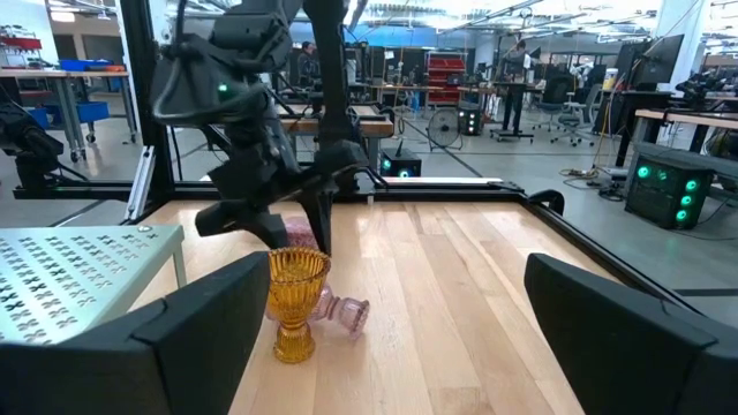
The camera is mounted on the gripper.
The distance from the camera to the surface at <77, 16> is 15.9 feet.
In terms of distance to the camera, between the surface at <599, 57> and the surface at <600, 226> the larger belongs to the surface at <599, 57>.
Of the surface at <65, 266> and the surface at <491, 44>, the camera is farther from the surface at <491, 44>.
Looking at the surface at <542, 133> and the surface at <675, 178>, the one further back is the surface at <542, 133>.
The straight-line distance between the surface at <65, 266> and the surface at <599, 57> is 18.9 feet.
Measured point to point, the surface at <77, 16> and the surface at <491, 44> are 17.9 feet apart.
